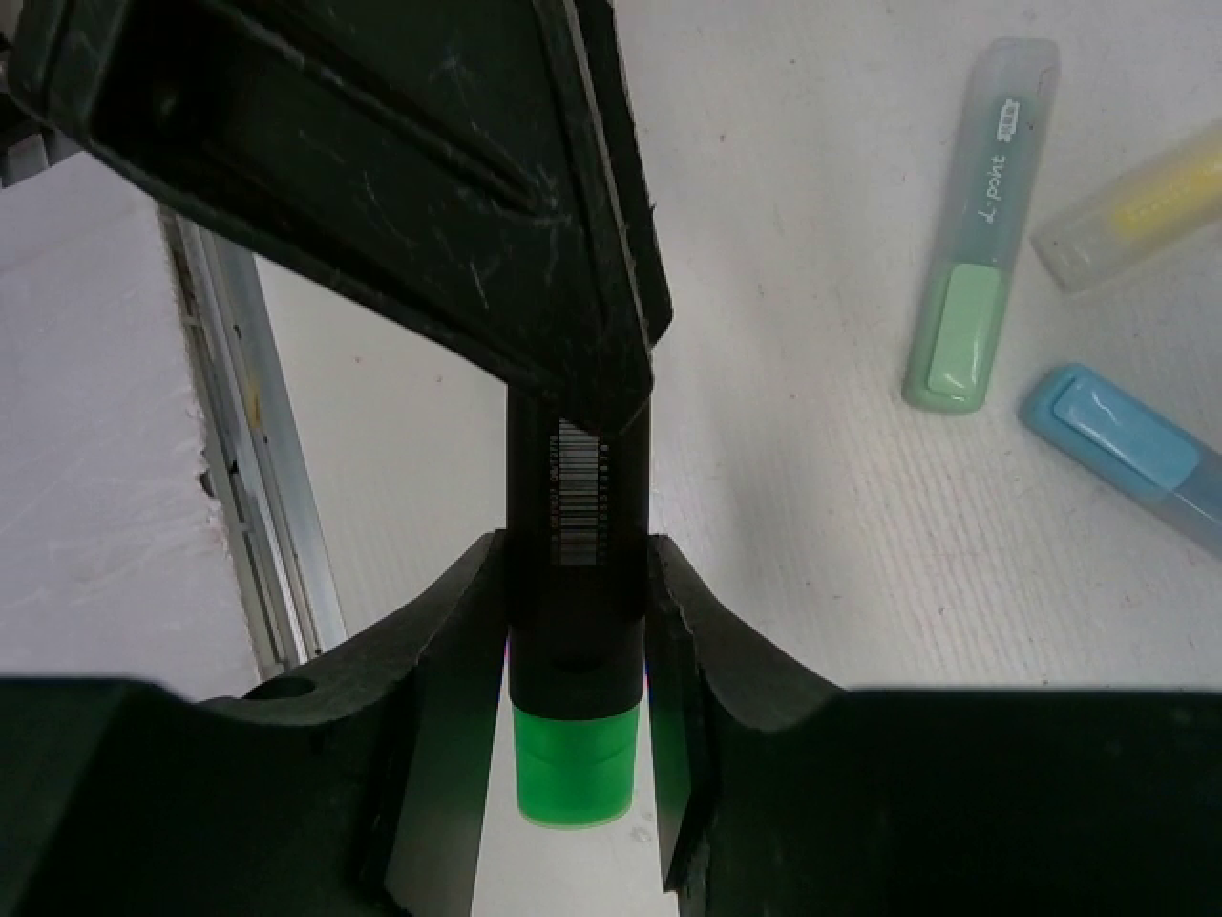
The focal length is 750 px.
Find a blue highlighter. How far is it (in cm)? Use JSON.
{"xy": [1152, 459], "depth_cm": 21.7}
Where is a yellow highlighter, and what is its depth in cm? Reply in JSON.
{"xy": [1169, 199], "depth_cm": 21.9}
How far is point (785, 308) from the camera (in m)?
0.261
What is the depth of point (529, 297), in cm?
10.6
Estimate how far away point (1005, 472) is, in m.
0.243
